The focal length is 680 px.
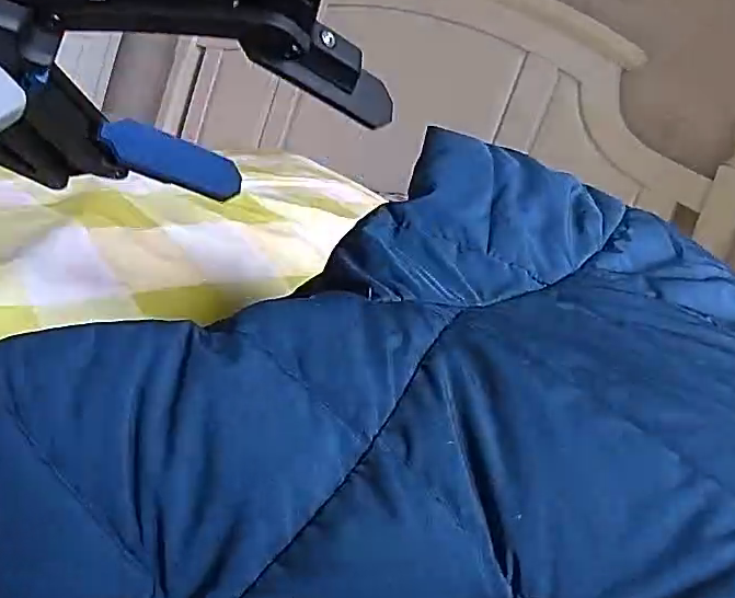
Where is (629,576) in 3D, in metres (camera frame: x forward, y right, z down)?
(0.120, 0.053, 0.052)

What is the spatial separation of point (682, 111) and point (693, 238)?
26.4 cm

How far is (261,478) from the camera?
128 millimetres

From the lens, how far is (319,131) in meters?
1.637

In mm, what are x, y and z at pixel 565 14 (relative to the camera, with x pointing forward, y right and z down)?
(1278, 401, -604)

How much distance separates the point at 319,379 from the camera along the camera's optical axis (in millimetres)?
149

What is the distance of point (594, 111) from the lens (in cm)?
126.0

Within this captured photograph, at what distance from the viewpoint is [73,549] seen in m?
0.111

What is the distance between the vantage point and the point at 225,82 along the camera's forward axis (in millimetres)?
1817

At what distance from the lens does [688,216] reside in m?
1.155

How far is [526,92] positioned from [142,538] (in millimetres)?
1362

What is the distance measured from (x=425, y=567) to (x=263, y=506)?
3.3 cm

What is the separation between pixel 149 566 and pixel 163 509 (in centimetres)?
1.2

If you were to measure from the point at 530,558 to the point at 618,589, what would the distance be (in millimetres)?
19

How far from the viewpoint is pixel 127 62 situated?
211.4 cm

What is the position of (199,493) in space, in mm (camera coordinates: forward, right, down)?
(123, -32, 37)

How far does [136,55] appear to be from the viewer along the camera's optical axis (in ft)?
6.856
